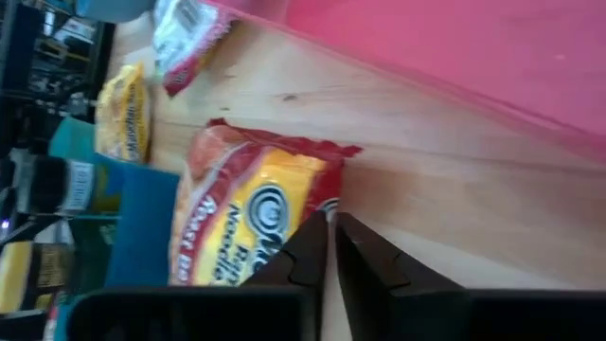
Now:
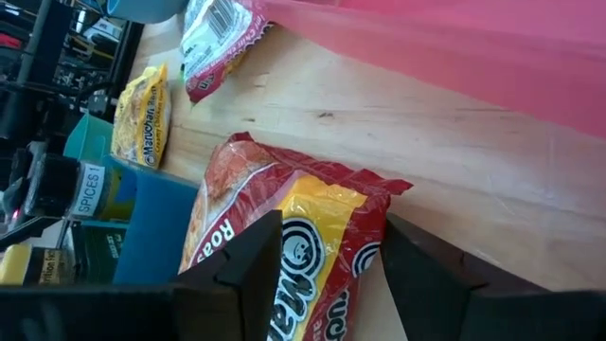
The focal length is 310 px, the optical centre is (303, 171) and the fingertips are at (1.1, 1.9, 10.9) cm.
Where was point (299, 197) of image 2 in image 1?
[269, 168]
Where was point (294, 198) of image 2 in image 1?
[266, 169]
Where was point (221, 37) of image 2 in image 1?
[190, 32]
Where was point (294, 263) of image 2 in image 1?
[268, 225]
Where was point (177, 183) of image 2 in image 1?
[161, 172]
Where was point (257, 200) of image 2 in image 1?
[234, 174]
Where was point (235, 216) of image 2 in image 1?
[216, 191]
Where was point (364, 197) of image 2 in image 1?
[323, 162]
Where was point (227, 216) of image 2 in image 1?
[209, 192]
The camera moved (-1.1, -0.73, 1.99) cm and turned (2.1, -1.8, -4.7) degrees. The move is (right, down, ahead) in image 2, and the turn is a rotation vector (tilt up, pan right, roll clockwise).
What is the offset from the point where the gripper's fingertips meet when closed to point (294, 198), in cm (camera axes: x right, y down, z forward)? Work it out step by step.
Same point in image 1: (266, 169)
Lens distortion: small
Without the rotation = (266, 169) rotated by (-2.1, 1.8, 4.7) degrees = (276, 178)
Disparity in y = 178 - 198 = -20 px
Pixels from centre = 178 - 171 = 7 px
Depth = (focal length * move down - pixels from centre * move ahead) / disparity = (310 * (-0.73) - 7 * 1.99) / (-20) = (-226.3 - 13.93) / (-20) = -240.23 / (-20) = 12.0 cm
Right of the camera = (x - centre x) * depth / focal length = (294 - 303) * 12.0 / 310 = -0.3 cm
Down from the camera = (y - centre y) * depth / focal length = (198 - 171) * 12.0 / 310 = 1.0 cm
Offset = (right, down, depth) - fingertips = (-0.3, 1.0, 12.0) - (1.1, 1.9, 10.9) = (-1.4, -0.9, 1.1) cm
Between the fingers? maybe
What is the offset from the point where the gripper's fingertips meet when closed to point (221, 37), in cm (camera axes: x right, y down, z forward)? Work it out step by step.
Same point in image 1: (190, 32)
Lens distortion: small
Without the rotation = (190, 32) rotated by (-2.1, 1.8, 4.7) degrees = (214, 39)
Disparity in x = 214 - 221 = -7 px, too small to triangulate
Depth by eye: about 23.2 cm
Right of the camera = (x - centre x) * depth / focal length = (221 - 303) * 23.2 / 310 = -6.1 cm
Down from the camera = (y - centre y) * depth / focal length = (37 - 171) * 23.2 / 310 = -10.0 cm
Offset = (right, down, depth) - fingertips = (-6.1, -10.0, 23.2) - (1.1, 1.9, 10.9) = (-7.2, -11.9, 12.3) cm
Between the fingers? no
